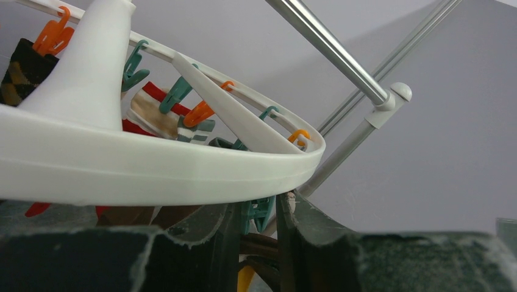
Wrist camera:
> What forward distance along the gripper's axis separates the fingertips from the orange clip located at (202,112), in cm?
Around 14.8 cm
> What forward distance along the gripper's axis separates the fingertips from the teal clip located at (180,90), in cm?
Around 18.2 cm
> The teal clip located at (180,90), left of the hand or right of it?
Left
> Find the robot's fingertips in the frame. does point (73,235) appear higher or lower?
Lower
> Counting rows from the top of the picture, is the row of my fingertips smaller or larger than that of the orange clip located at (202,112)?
Larger
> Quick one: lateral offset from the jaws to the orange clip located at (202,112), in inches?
2.7 in to the left
